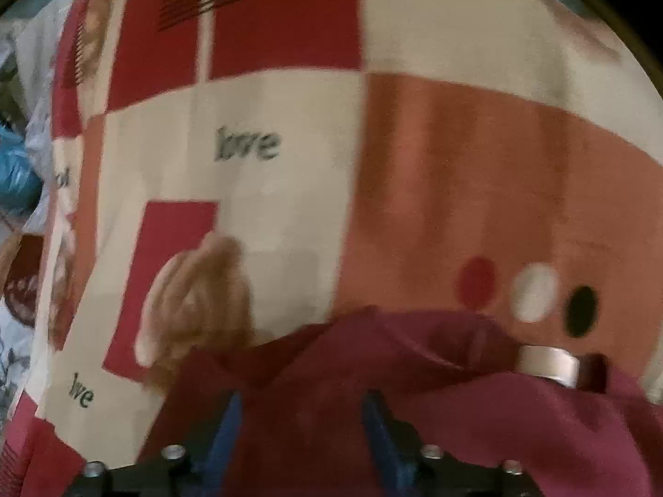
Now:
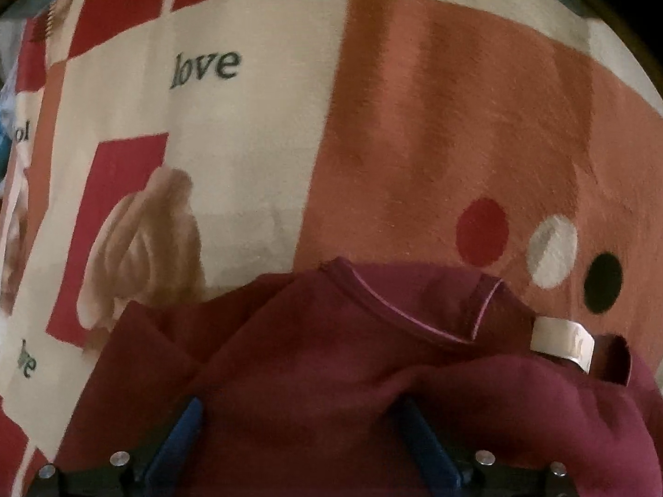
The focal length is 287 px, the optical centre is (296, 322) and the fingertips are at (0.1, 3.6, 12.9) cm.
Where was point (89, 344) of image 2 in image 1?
[149, 381]
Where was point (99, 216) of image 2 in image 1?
[154, 267]
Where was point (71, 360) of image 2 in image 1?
[130, 394]
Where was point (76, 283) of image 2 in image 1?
[133, 326]
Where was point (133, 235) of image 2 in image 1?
[189, 288]
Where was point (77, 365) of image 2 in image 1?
[136, 398]
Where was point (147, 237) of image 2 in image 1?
[202, 292]
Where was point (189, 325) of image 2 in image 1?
[248, 365]
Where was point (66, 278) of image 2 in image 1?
[121, 320]
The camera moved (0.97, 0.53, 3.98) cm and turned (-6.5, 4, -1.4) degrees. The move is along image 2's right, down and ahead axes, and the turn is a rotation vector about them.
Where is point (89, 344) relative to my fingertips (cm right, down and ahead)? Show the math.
Match in image 1: (149, 381)
Lens distortion: too large to triangulate
Depth: about 16.1 cm
Right of the camera: about -14.5 cm
Down from the camera: about 1.6 cm
From the fingertips = (right, down, depth) - fingertips = (-14.5, 1.6, 16.1) - (0.1, 3.6, 12.9) = (-14.6, -2.0, 3.2) cm
Between the fingers? no
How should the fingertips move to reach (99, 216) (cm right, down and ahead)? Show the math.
Match in image 1: (154, 267)
Lens distortion: too large to triangulate
Depth: about 16.1 cm
Right of the camera: about -14.3 cm
Down from the camera: about -7.7 cm
From the fingertips = (right, down, depth) - fingertips = (-14.3, -7.7, 16.1) - (0.1, 3.6, 12.9) = (-14.4, -11.3, 3.2) cm
Between the fingers? no
